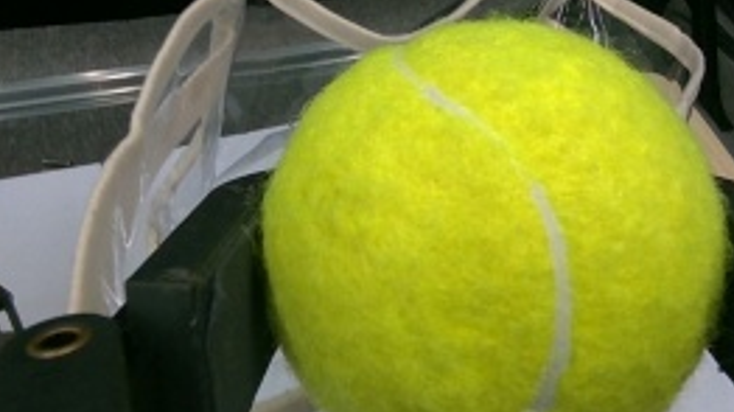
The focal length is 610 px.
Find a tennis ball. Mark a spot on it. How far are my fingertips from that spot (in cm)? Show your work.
Where the fingertips would meet: at (478, 211), depth ~ 11.2 cm
Tennis ball: at (494, 242), depth ~ 6.7 cm
Forward = object depth - fingertip depth = 6.7 - 11.2 = -4.5 cm
Right of the fingertips ~ -0.2 cm
Down from the fingertips ~ 0.1 cm
Total distance = sqrt(forward**2 + right**2 + down**2) = sqrt((-4.5)**2 + (-0.2)**2 + 0.1**2) = 4.5 cm
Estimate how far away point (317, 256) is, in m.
0.075
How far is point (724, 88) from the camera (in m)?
1.486
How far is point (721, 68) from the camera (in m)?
1.523
